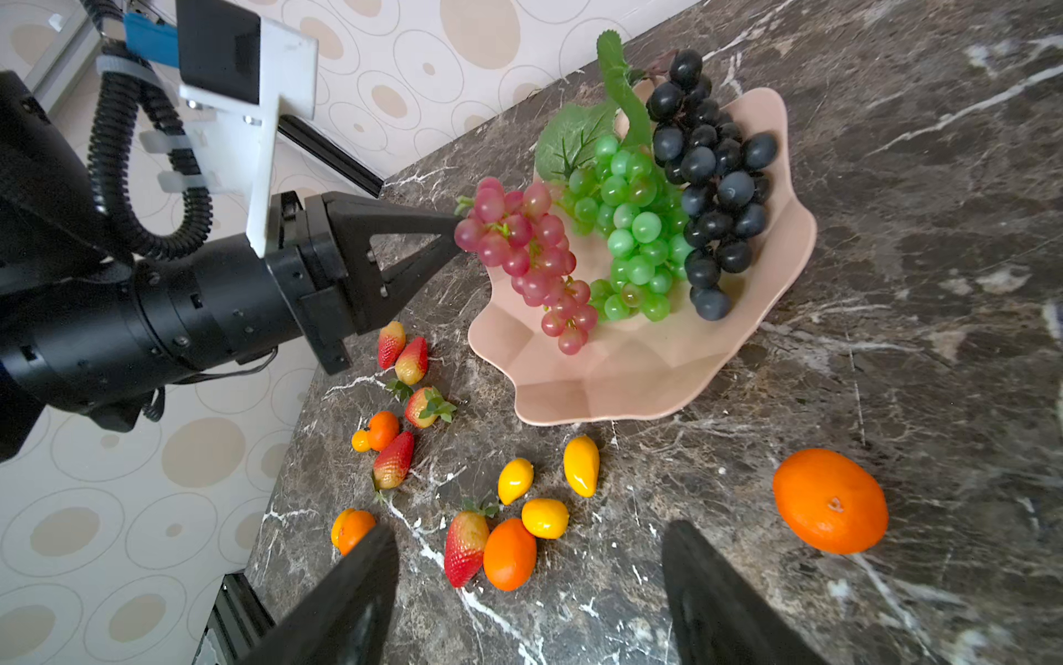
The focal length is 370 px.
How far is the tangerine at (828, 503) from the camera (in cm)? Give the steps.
True size ≈ 4.2 cm
Opposite edges: (797, 535), (863, 469)
Size in the image = √((863 − 797)² + (535 − 469)²) = 93 px
Distance = focal length × true size / size in the image = 370 × 4.2 / 93 = 16.7 cm
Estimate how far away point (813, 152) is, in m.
0.256
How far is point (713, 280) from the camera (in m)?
0.213
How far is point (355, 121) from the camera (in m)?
0.677
